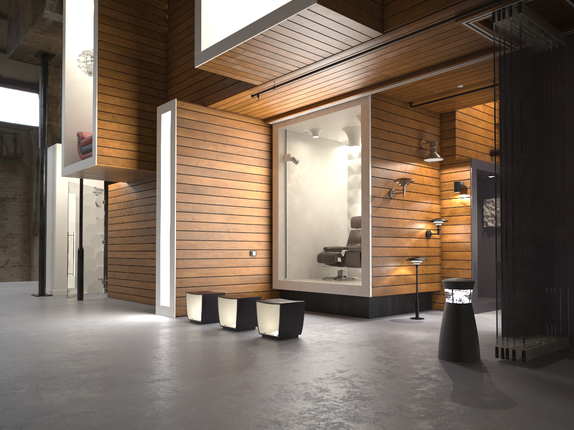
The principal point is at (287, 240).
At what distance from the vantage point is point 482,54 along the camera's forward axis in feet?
17.3

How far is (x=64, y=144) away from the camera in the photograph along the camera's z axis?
853 centimetres

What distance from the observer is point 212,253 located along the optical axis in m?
7.36

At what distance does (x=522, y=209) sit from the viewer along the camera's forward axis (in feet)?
13.4

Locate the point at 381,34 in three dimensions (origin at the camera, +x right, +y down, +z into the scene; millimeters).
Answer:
(936, -2032, 4921)

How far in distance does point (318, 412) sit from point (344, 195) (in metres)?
6.50

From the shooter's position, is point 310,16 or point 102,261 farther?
point 102,261

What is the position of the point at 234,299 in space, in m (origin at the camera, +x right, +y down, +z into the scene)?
(-0.65, 0.74, 6.12)

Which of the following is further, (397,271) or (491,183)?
(491,183)

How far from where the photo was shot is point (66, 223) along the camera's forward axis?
34.7 feet

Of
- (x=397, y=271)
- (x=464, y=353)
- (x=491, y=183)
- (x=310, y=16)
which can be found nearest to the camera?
(x=464, y=353)

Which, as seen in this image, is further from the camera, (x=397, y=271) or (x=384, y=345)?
(x=397, y=271)

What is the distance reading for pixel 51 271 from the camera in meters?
10.6

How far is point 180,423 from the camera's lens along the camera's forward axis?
8.75 ft

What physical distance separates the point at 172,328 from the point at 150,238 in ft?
9.97

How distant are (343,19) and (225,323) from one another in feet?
11.7

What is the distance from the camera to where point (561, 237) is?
15.1 feet

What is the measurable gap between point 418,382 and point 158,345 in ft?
8.54

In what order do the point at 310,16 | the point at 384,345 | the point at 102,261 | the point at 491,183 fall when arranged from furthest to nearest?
the point at 102,261 → the point at 491,183 → the point at 384,345 → the point at 310,16

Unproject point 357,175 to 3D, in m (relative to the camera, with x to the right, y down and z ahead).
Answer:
(1.27, -1.16, 8.94)

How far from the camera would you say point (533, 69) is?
168 inches

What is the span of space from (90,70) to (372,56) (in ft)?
16.4

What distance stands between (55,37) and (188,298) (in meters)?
6.46
